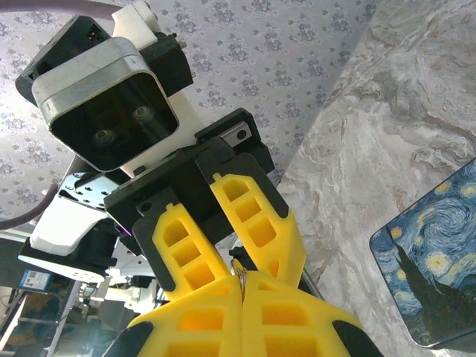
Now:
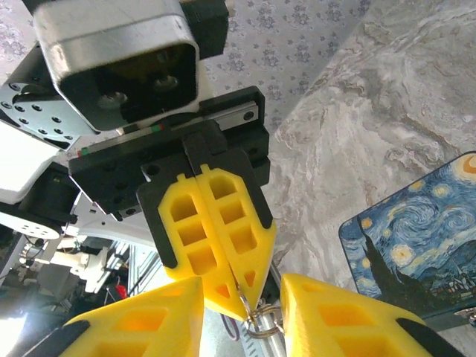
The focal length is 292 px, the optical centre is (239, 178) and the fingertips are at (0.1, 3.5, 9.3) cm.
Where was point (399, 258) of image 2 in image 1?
[435, 267]
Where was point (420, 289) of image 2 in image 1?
[463, 299]
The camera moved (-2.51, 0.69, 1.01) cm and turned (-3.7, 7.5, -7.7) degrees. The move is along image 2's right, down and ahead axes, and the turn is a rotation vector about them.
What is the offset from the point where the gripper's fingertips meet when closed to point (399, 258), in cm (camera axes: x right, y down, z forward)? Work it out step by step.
In image 1: (435, 267)
Lens distortion: small
Without the rotation = (435, 267) rotated by (3.7, -7.5, 7.7) degrees = (370, 262)
Shift in x = 370 - 399 = -29 px
Pixels from centre = 370 - 239 = 131 px
Depth = (focal length × move right - pixels from centre × move ahead) / shift = (292 × (-2.51) - 131 × 1.01) / (-29) = (-732.92 - 132.31) / (-29) = -865.23 / (-29) = 29.8 cm
Right of the camera ≈ 16.6 cm
Down from the camera ≈ 8.2 cm
Offset = (right, down, depth) - fingertips = (16.6, 8.2, 29.8) - (0.1, 3.5, 9.3) = (16.5, 4.7, 20.5) cm
Between the fingers? no
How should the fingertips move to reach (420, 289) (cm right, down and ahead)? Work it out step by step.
In image 1: (463, 299)
Lens distortion: small
Without the rotation = (463, 299) rotated by (3.7, -7.5, 7.7) degrees = (388, 292)
Shift in x = 388 - 420 = -32 px
Pixels from centre = 388 - 239 = 149 px
Depth = (focal length × move right - pixels from centre × move ahead) / shift = (292 × (-2.51) - 149 × 1.01) / (-32) = (-732.92 - 150.49) / (-32) = -883.41 / (-32) = 27.6 cm
Right of the camera ≈ 17.4 cm
Down from the camera ≈ 10.6 cm
Offset = (right, down, depth) - fingertips = (17.4, 10.6, 27.6) - (0.1, 3.5, 9.3) = (17.3, 7.1, 18.3) cm
Between the fingers? no
